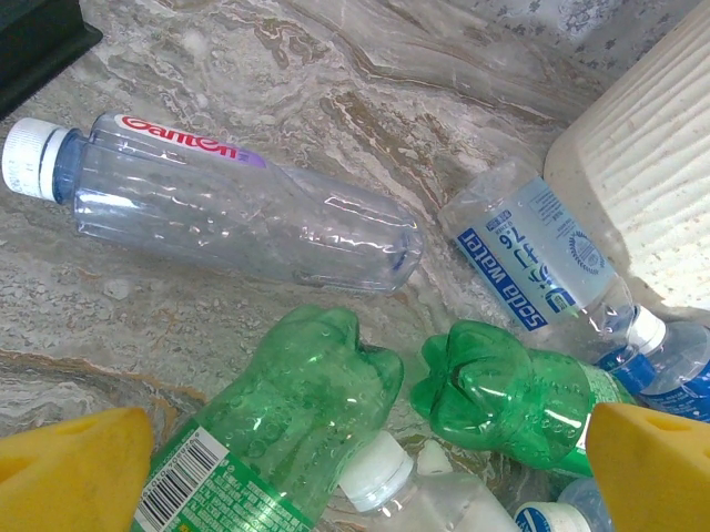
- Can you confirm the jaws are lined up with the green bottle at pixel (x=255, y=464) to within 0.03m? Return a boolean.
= False
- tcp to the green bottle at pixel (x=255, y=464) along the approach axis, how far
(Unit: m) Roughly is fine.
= 0.03
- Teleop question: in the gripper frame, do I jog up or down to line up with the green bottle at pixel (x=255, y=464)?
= down
